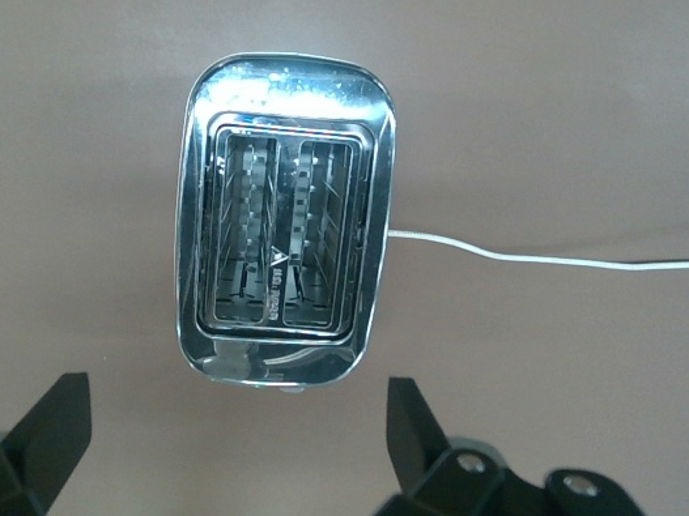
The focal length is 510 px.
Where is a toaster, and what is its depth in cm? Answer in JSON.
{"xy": [280, 242], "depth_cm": 37.3}
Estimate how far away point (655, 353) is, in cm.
59.7
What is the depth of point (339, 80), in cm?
35.2
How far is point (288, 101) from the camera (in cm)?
35.1
